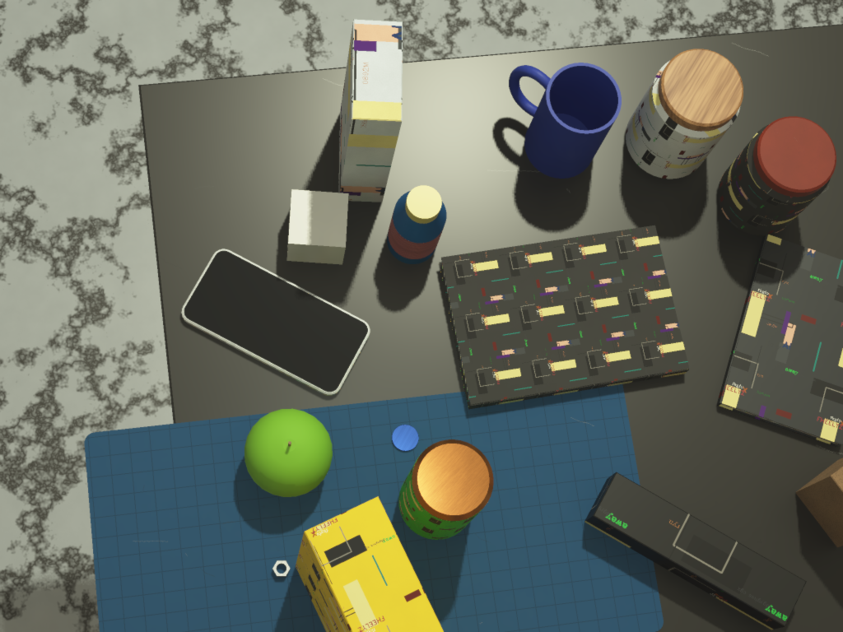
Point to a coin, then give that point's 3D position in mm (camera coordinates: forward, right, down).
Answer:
(405, 438), at (1364, -14, 108)

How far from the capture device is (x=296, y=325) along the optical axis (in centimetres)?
137.6

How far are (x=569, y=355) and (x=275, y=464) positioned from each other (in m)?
0.29

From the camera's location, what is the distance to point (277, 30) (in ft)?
8.05

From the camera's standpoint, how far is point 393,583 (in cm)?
111.3

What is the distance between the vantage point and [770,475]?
4.574 feet

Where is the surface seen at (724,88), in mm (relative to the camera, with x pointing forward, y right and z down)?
(1351, 263, -198)

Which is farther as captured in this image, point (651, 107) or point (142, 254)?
point (142, 254)

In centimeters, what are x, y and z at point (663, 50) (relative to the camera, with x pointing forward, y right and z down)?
(149.7, 23.3, -25.6)

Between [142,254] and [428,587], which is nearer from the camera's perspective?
[428,587]

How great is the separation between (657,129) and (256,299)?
0.39 metres

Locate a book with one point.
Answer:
(790, 343)

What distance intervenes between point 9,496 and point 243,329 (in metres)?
0.98

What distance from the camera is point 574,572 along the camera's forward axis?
1351mm

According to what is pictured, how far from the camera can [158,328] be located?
2.31m

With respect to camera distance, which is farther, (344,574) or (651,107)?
(651,107)

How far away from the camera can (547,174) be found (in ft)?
4.75

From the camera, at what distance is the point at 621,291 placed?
140.8 cm

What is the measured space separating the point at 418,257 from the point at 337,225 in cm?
8.4
